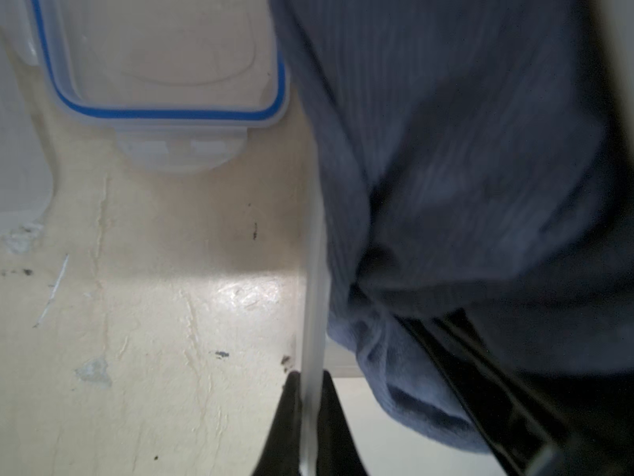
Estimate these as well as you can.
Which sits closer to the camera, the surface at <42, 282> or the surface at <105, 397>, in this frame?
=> the surface at <42, 282>
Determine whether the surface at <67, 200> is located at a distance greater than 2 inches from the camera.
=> yes
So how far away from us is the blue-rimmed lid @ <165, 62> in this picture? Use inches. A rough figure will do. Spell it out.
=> four inches
